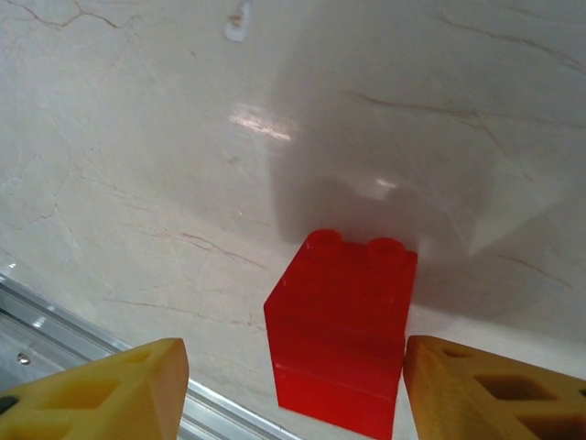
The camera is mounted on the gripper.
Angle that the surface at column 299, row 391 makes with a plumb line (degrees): 88
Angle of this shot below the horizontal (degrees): 52
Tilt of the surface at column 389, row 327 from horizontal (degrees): 86
